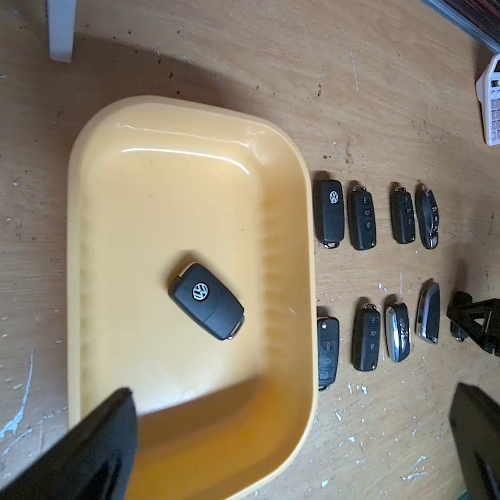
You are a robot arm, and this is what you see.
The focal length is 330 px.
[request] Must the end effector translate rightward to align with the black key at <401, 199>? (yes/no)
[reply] Yes
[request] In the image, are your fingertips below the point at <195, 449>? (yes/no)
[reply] No.
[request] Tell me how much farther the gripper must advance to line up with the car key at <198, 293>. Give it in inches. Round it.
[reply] The car key at <198, 293> is 6 in ahead.
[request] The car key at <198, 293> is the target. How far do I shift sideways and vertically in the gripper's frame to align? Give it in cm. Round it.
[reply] It's 7 cm left and 8 cm down in the gripper's frame.
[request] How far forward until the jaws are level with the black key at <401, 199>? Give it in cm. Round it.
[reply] 33 cm from the fingertips.
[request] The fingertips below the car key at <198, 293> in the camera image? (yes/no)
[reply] Yes.
